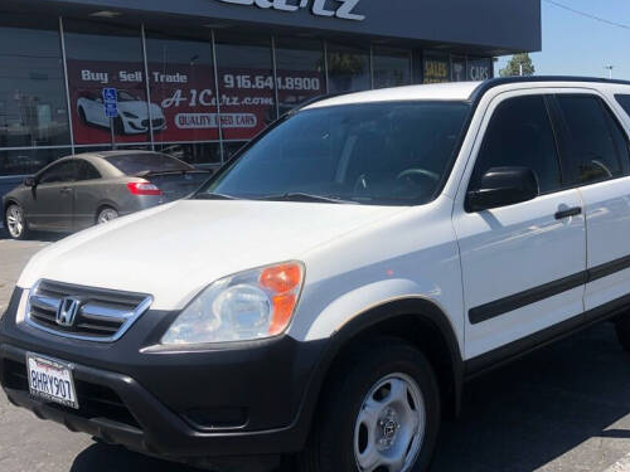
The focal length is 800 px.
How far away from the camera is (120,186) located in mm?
11534

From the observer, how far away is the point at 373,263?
127 inches

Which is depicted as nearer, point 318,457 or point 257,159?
point 318,457

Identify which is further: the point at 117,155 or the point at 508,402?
the point at 117,155

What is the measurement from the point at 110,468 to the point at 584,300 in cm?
270

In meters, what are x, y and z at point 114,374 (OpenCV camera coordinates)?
(-0.75, 0.52, 3.05)

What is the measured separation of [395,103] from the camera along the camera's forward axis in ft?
14.3

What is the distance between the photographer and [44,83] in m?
16.9

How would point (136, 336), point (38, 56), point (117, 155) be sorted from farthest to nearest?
point (38, 56) > point (117, 155) > point (136, 336)

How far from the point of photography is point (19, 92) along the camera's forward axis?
54.2 feet

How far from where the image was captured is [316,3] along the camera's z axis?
19.0 meters

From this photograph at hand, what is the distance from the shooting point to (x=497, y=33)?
2448 cm

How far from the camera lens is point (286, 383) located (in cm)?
295

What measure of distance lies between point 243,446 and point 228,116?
690 inches

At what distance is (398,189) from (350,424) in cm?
121

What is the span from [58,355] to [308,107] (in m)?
2.30

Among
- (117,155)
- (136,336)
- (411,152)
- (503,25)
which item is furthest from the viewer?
(503,25)

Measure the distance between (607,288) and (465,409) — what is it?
3.68 feet

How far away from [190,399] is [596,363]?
11.3 feet

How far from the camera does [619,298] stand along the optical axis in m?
4.80

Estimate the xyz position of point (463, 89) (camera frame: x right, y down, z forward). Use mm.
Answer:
(783, -773, 4176)

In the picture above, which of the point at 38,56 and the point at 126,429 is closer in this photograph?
the point at 126,429

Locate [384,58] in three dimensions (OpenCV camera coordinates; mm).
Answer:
(2072, -5241, 23476)
